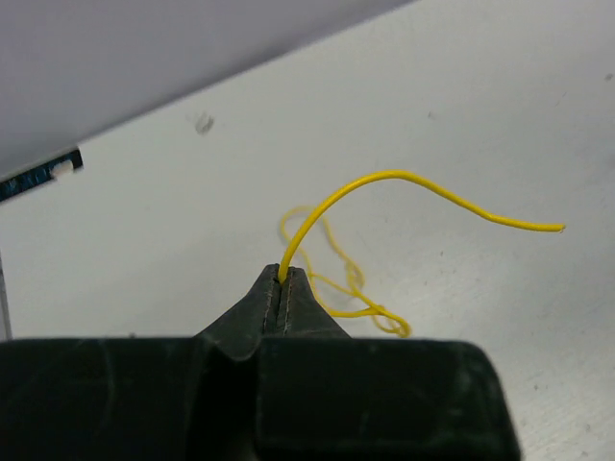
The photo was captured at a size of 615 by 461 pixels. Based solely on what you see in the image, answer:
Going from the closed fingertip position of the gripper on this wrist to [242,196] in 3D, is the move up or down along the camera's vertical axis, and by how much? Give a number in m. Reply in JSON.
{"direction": "up", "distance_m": 0.058}

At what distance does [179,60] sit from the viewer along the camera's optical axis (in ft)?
1.448

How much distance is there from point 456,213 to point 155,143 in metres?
0.354

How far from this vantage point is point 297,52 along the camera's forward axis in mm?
487

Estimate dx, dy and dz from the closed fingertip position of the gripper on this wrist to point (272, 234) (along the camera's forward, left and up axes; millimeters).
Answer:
(245, 24, 16)

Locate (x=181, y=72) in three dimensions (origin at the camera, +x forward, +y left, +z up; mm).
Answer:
(455, 145, 196)

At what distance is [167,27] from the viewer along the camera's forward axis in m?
0.402

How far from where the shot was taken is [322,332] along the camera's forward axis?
0.272ft

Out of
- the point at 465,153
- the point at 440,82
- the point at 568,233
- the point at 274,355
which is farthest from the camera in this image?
the point at 440,82

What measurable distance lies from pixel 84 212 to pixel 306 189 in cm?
25.6

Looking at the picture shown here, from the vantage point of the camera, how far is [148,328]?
37.1 cm

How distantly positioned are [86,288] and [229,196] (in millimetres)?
178

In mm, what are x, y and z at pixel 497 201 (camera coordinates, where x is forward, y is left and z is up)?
(383, -202, 34)

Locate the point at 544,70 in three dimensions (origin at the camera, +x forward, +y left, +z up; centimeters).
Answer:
(43.7, -28.6, 19.2)

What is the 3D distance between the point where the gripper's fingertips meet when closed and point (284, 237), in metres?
0.243

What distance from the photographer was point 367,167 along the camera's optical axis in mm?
413

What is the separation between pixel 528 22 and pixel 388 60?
18.3 centimetres

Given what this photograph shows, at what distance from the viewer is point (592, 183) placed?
1.245 feet

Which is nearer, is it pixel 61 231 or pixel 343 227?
pixel 343 227

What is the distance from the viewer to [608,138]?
0.396 meters

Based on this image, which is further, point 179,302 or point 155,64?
point 155,64

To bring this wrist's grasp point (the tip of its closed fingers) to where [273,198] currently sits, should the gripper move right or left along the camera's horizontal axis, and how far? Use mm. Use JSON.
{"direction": "left", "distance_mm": 24}

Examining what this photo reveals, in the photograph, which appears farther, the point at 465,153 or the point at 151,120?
the point at 151,120

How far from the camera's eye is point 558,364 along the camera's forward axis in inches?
12.73

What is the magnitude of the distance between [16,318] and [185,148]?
0.255 m

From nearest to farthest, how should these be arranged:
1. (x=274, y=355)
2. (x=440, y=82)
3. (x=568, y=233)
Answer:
(x=274, y=355)
(x=568, y=233)
(x=440, y=82)

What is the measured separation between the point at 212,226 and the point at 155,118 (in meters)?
0.174
